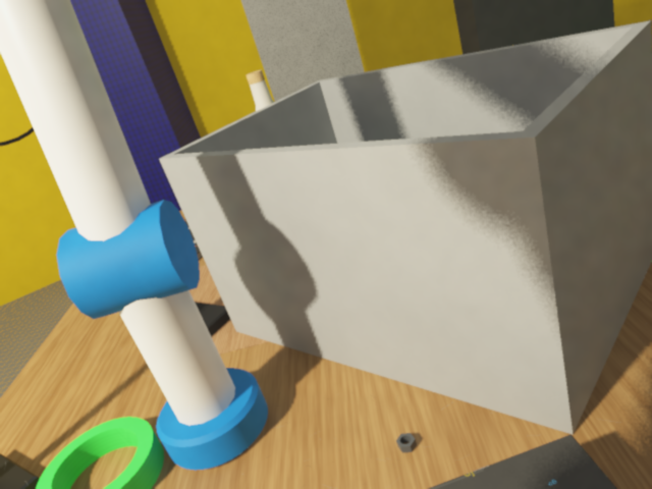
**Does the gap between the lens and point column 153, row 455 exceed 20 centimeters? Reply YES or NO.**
YES.

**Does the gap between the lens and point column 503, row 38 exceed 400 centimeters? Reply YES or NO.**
NO.

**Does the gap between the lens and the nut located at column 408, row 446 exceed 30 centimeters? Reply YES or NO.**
YES.

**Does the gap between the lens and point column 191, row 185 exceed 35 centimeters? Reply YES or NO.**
YES.

